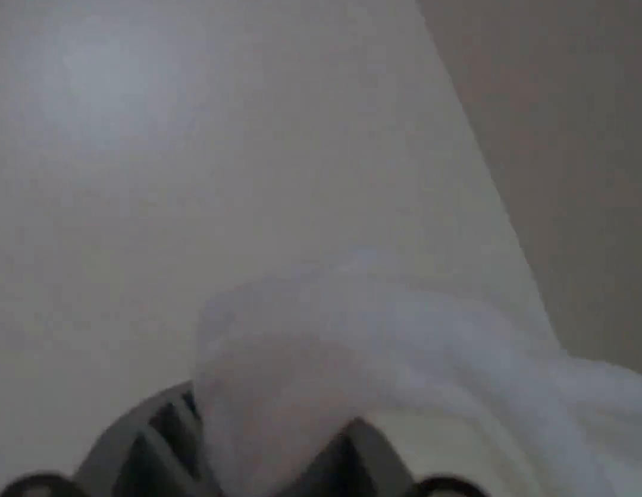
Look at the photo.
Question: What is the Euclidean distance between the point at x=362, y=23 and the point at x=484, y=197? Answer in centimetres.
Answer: 14.6

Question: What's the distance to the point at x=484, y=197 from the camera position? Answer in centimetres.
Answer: 41.1

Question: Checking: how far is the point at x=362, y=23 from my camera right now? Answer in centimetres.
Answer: 37.5

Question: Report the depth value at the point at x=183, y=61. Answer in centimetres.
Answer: 34.9

